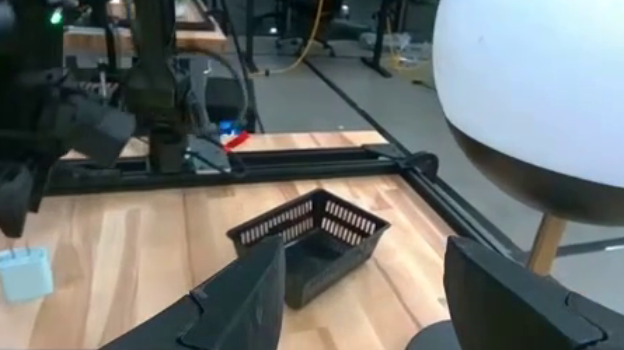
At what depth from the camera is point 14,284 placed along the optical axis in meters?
0.43

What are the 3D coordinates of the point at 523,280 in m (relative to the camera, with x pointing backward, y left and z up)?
(-0.080, -0.038, -0.019)

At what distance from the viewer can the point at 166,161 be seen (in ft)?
2.13

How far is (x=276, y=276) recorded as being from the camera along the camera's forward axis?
0.09 m

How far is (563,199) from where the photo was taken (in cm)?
23.0

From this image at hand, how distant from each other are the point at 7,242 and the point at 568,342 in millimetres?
593

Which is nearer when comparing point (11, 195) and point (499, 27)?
point (499, 27)

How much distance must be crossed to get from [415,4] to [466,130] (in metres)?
4.96

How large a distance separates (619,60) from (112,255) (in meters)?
0.50

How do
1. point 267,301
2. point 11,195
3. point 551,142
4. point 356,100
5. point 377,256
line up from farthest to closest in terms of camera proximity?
point 356,100 > point 377,256 > point 11,195 > point 551,142 > point 267,301

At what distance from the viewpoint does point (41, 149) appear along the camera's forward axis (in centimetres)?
35.8

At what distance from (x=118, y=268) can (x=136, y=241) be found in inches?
1.98

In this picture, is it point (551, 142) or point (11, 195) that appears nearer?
point (551, 142)

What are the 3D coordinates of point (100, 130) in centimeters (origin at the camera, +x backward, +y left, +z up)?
(-37.1, 16.9, 3.5)

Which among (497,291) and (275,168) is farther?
(275,168)

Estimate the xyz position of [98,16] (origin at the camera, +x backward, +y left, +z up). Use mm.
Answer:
(-1510, 690, 516)

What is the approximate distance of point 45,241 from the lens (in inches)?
20.73

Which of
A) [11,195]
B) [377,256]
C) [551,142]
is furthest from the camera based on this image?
[377,256]

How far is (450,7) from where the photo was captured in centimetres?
24.8

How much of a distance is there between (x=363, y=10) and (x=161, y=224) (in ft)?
15.77

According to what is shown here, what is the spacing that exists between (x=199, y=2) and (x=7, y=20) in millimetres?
1911

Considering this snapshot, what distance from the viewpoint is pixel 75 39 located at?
1.44 metres

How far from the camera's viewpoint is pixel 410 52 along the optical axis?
496.1cm
